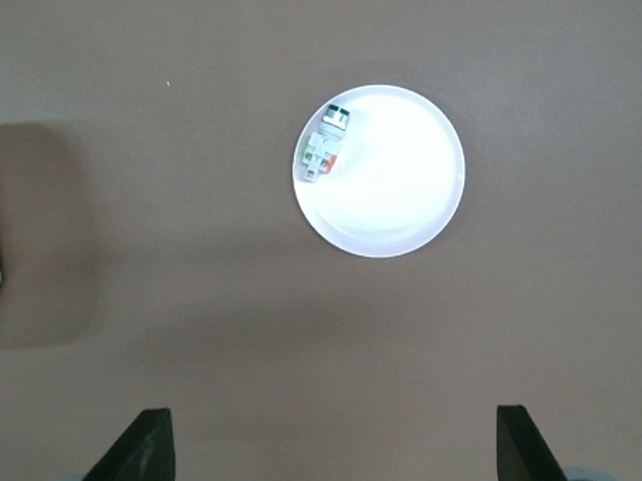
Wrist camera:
I'd like the distance from the camera to the point at 273,271. Answer in centimeters. Round it. Return JSON. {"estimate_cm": 64}
Going by depth from the camera, is the point at 387,73 the nearer one relative to the point at 70,390? Return JSON. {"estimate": true}
The point at 387,73 from the point at 273,271, distance? Answer in centimeters. Round it. Return JSON. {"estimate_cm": 26}
quick q: the point at 575,195 farther from cam than the point at 203,477? Return JSON. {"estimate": false}
Any idea how far the point at 203,477 is from the point at 70,390? Answer in centimeters. Round it. Return JSON. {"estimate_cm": 19}
Please estimate how far the point at 290,144 lies from the point at 230,148. Answer in centimeters. Round it. Return JSON. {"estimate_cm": 7}
